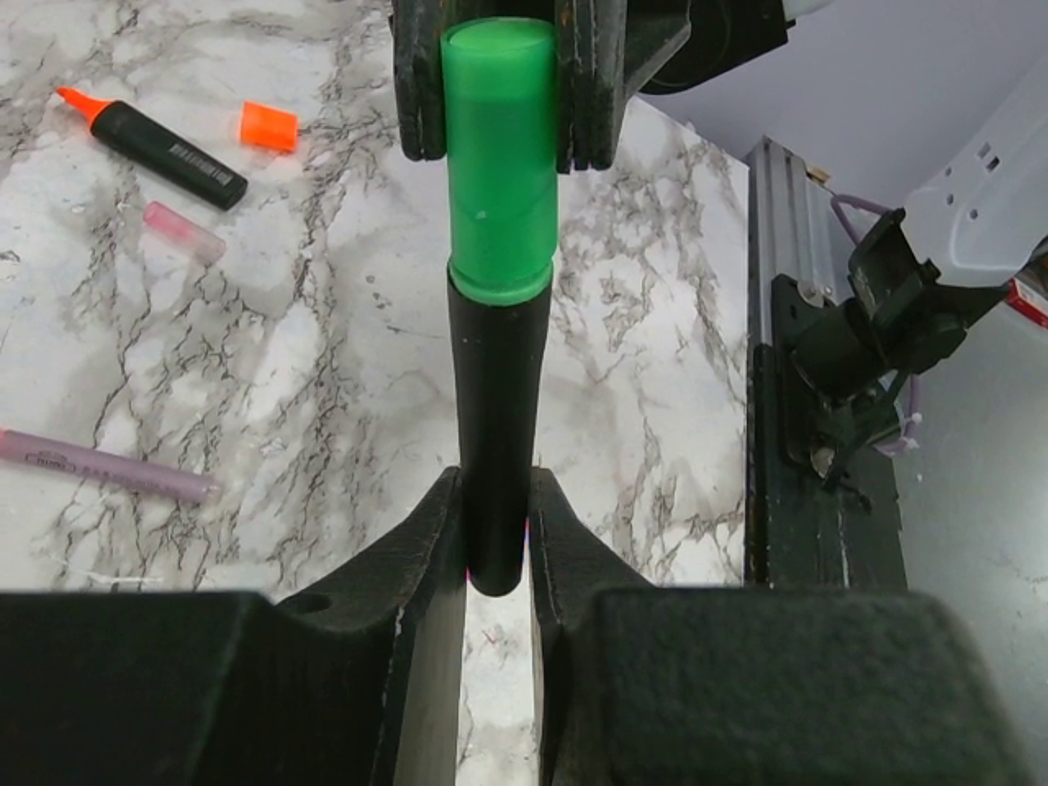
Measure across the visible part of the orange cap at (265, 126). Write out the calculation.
True span ≈ 3.2 cm
Edge pixels: (242, 121), (297, 133)
Span in the image = √((297 − 242)² + (133 − 121)²) = 56 px
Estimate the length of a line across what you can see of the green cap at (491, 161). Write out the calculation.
True span ≈ 1.4 cm
Edge pixels: (448, 163), (555, 160)
Span in the image = √((555 − 448)² + (163 − 160)²) = 107 px
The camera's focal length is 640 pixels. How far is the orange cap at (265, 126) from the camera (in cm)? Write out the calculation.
Distance = focal length × true span ÷ span in the image = 640 × 3.2 ÷ 56 = 36.6 cm
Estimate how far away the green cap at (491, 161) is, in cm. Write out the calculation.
Distance = focal length × true span ÷ span in the image = 640 × 1.4 ÷ 107 = 8.4 cm
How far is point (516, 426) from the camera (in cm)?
11.7
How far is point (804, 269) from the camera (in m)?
0.605
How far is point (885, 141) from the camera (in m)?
0.672
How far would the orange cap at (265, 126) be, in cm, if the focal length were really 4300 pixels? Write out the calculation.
Distance = focal length × true span ÷ span in the image = 4300 × 3.2 ÷ 56 = 245.7 cm
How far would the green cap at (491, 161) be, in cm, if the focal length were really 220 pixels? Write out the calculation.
Distance = focal length × true span ÷ span in the image = 220 × 1.4 ÷ 107 = 2.9 cm
